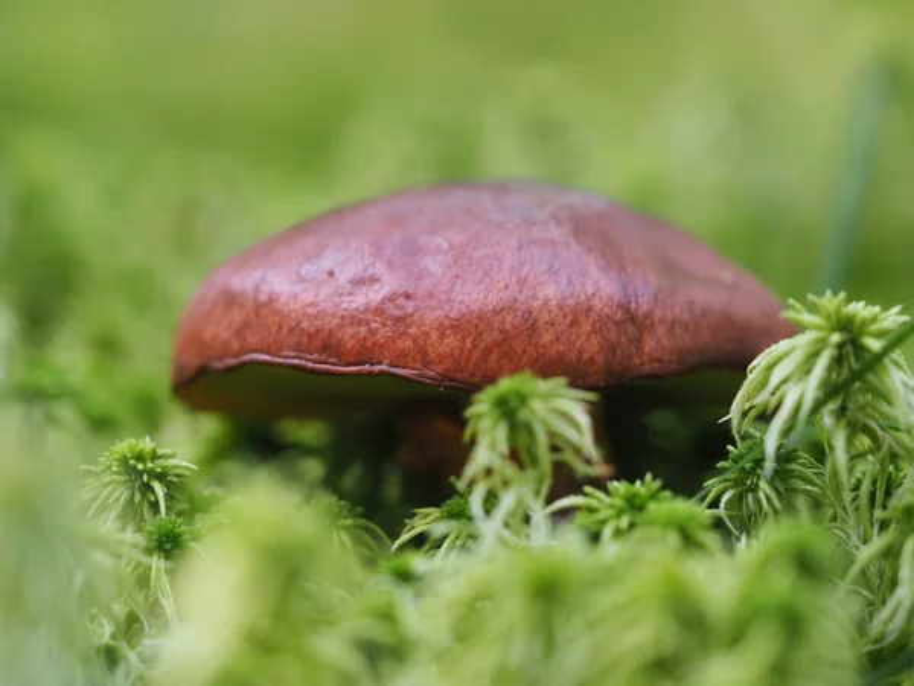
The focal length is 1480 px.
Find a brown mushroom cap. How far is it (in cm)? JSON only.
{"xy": [465, 301], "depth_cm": 13.8}
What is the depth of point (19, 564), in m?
0.114
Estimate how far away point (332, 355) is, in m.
0.140
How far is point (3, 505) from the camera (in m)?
0.113
